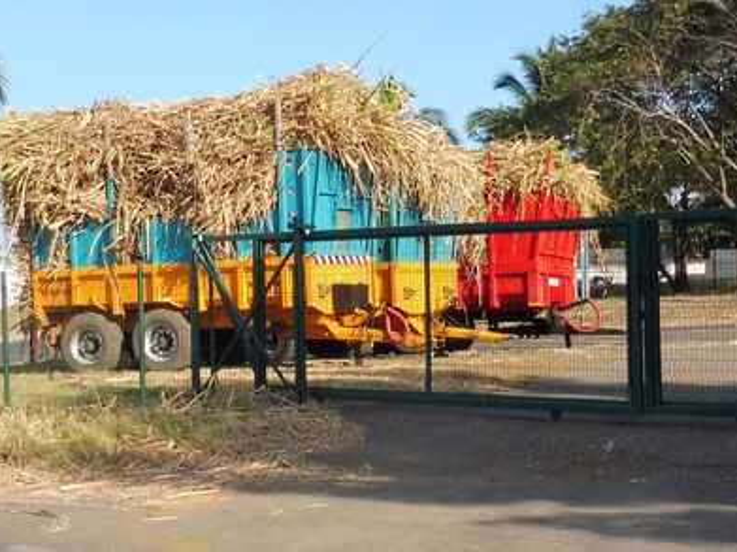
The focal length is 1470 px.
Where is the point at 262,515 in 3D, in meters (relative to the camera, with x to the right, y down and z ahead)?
(-0.65, 1.47, 9.05)

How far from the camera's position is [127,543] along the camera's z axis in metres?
8.23

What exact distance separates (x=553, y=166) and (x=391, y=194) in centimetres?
316

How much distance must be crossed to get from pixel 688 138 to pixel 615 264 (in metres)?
14.5

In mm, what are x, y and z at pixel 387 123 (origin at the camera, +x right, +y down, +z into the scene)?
(212, -1722, 16599)

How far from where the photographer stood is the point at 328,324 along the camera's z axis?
1595 cm

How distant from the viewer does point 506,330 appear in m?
18.3

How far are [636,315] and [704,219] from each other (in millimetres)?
873

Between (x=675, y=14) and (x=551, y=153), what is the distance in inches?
489

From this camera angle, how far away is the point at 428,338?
1202 cm

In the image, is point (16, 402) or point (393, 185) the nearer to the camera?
point (16, 402)

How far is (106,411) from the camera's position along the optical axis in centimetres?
1202

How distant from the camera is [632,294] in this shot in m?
10.9

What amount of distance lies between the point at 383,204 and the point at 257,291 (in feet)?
13.2

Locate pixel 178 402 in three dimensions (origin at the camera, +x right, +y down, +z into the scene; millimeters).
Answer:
(-1662, 1102, 12821)

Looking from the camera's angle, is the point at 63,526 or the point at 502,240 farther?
the point at 502,240

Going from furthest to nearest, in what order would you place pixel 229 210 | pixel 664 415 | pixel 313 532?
pixel 229 210 > pixel 664 415 > pixel 313 532

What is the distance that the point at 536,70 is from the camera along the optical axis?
176ft

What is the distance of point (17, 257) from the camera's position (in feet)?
58.7

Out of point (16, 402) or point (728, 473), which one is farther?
point (16, 402)

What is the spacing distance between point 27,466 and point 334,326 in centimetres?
548

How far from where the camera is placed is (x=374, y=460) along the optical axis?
1101 cm

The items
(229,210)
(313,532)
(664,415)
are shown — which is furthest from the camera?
(229,210)
